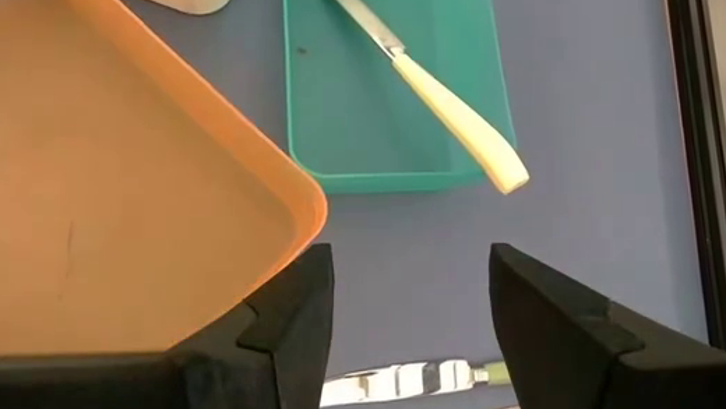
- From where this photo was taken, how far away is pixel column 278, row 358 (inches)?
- 2.5 inches.
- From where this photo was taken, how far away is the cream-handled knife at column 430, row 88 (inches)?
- 10.2 inches.
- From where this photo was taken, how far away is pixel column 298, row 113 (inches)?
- 12.1 inches.
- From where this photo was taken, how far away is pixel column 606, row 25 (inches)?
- 15.2 inches.
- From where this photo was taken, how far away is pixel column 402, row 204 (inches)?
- 12.2 inches.
